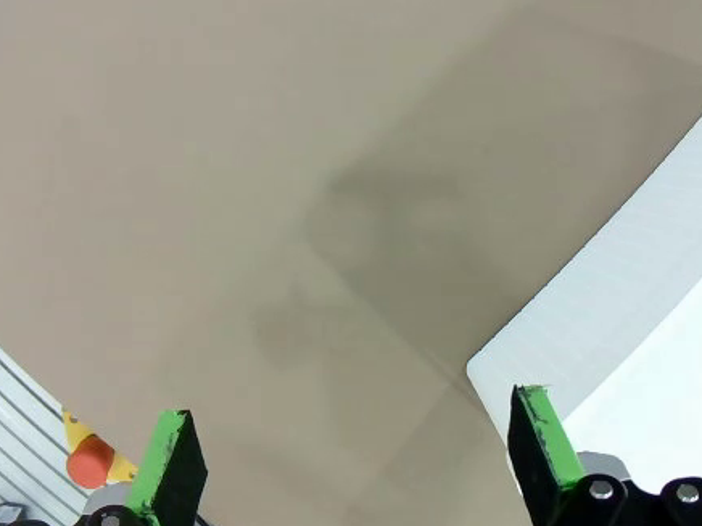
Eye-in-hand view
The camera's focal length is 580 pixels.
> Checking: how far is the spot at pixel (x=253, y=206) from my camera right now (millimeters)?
Maybe 363mm.
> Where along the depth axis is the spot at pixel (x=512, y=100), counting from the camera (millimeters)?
Roughly 362mm from the viewpoint.
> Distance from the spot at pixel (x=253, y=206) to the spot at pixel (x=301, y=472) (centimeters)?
That's roughly 19.4cm.
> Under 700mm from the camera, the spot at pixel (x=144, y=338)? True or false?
True
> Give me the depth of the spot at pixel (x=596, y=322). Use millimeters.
Around 301mm.
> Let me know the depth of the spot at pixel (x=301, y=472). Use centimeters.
40.4cm from the camera.
